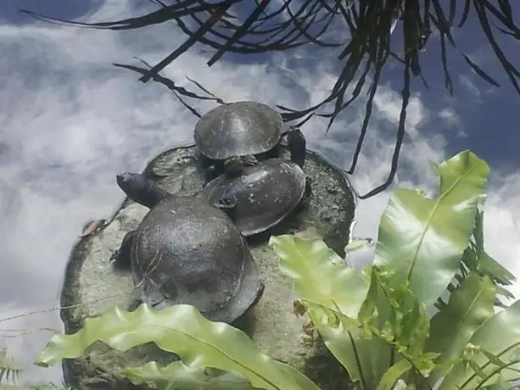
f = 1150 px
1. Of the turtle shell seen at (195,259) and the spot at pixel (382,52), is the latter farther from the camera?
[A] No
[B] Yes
[B]
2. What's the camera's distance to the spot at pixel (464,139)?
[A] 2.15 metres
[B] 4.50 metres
[A]
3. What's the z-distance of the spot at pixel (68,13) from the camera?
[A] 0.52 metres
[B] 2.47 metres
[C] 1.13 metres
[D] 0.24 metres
[B]
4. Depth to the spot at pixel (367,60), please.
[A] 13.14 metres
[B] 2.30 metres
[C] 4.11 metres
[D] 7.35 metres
[B]
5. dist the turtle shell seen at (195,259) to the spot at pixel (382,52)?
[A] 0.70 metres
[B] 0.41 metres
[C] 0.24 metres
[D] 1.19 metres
[A]
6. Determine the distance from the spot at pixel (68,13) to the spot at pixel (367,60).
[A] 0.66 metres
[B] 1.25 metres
[A]
